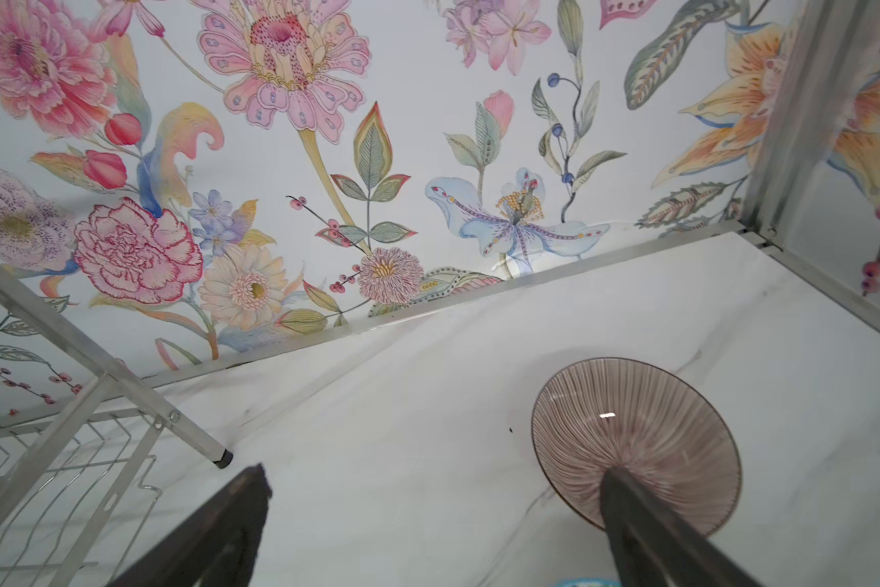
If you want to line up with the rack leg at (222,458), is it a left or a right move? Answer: left
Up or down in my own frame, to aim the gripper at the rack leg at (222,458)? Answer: down
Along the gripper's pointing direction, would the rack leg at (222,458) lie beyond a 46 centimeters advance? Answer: no
